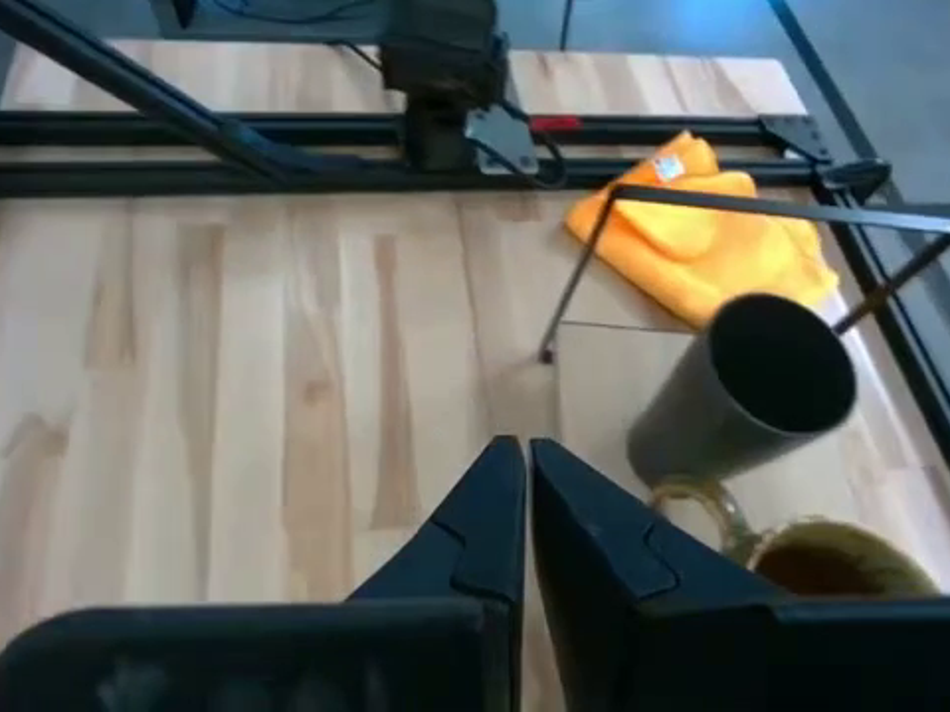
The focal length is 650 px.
What's the grasp width for the dark grey mug at column 786, row 392 (cm)?
7cm
Now find how far the orange cloth at column 699, row 256 is from the amber mug at column 822, row 556. Report lengths in cm.
29cm
Pick the farther one: the amber mug at column 822, row 556 or the orange cloth.
the orange cloth
